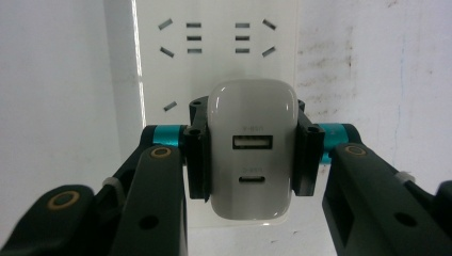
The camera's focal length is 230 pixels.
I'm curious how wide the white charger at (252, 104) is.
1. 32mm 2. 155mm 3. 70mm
1
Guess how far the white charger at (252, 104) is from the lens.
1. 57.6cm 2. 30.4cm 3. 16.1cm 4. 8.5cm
4
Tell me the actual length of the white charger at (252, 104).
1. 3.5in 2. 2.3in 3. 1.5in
2
